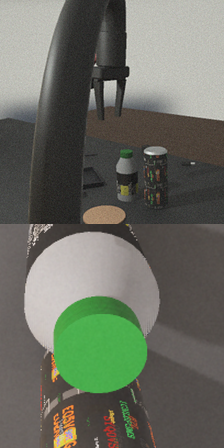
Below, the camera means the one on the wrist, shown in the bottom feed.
range to the bottle seen at [89, 290] (cm)	18.4
point [202, 258] distance from lens (cm)	29.3
proximity winner point [53, 322] vs point [165, 424]	point [53, 322]
point [132, 347] depth (from camera) (cm)	17.7
the bottle seen at [89, 290] to point [32, 396] dist (cm)	15.5
depth of point [32, 396] (cm)	32.4
true distance point [125, 289] to point [53, 322] (cm)	2.7
